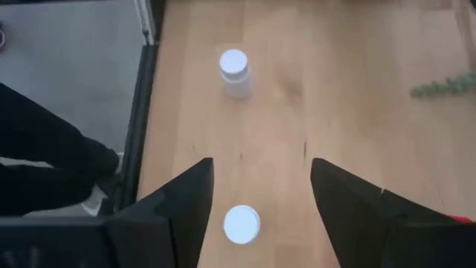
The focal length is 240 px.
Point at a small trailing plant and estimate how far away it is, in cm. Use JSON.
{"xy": [457, 85], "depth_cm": 33.3}
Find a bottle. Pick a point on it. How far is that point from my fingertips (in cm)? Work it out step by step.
Where the fingertips would meet: at (261, 175), depth: about 10.9 cm
Bottle: at (233, 59), depth: about 29.2 cm
Forward = object depth - fingertip depth = 29.2 - 10.9 = 18.3 cm
Right of the fingertips: about -1.5 cm
Down from the fingertips: about -10.9 cm
Distance = sqrt(forward^2 + right^2 + down^2) = sqrt(18.3^2 + (-1.5)^2 + (-10.9)^2) = 21.4 cm
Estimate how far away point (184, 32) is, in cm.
39.3
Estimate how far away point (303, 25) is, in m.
0.380
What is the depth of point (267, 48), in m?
0.372
